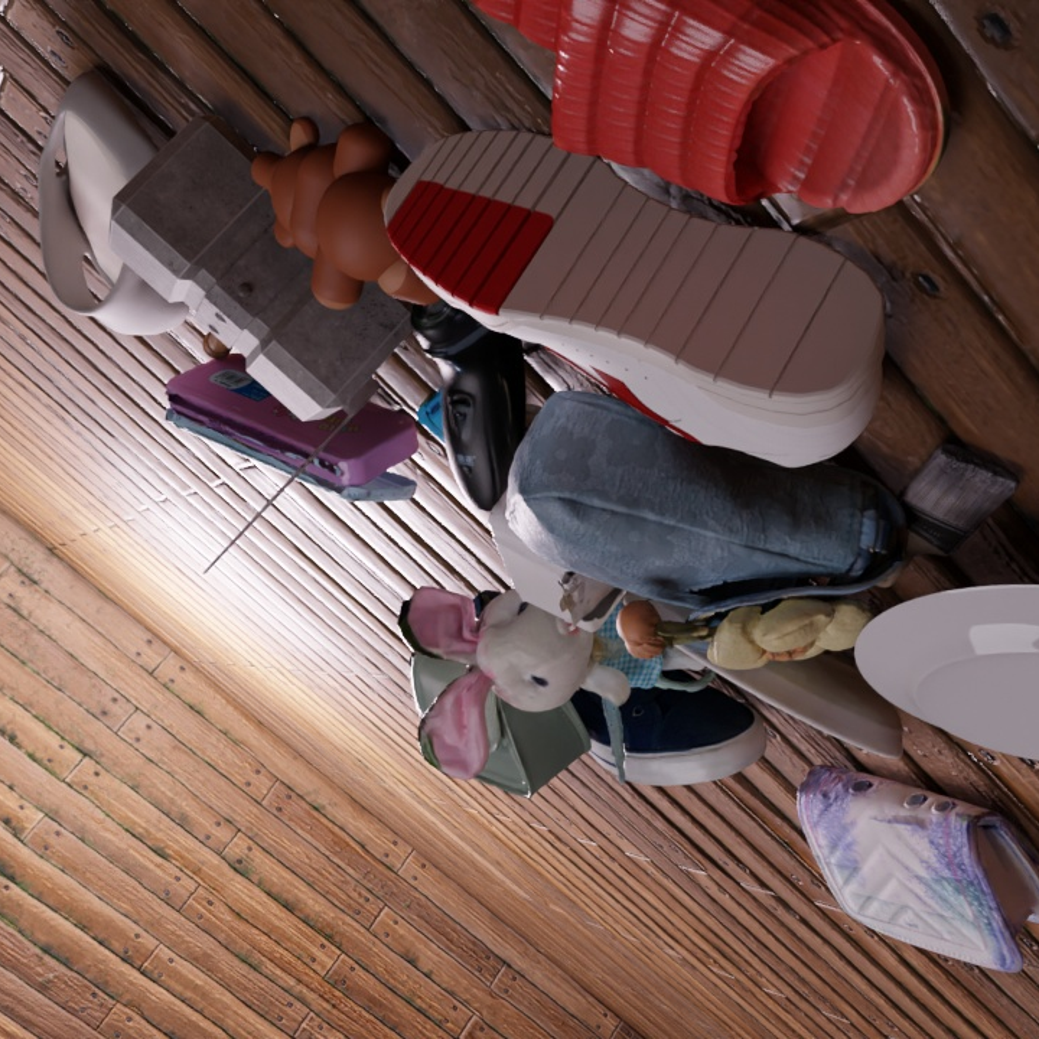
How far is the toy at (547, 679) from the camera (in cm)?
84.2
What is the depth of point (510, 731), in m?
0.926
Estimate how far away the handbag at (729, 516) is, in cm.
64.6
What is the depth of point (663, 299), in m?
0.541
